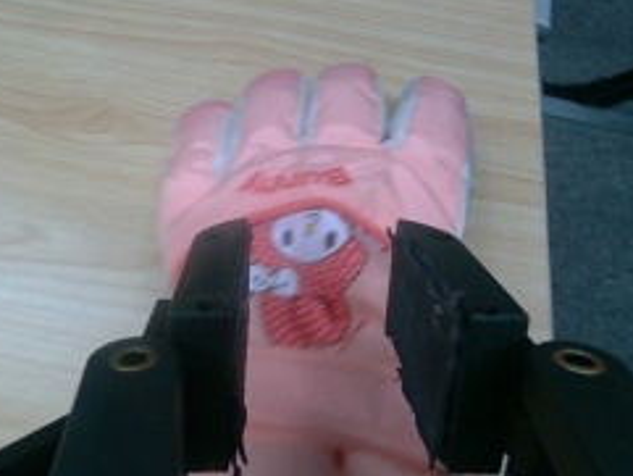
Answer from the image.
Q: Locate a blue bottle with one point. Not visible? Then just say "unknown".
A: unknown
Q: Please report the distance between the lens and the pink glove at (313, 245). Not visible? Then just say "unknown".
A: Approximately 0.163 m.
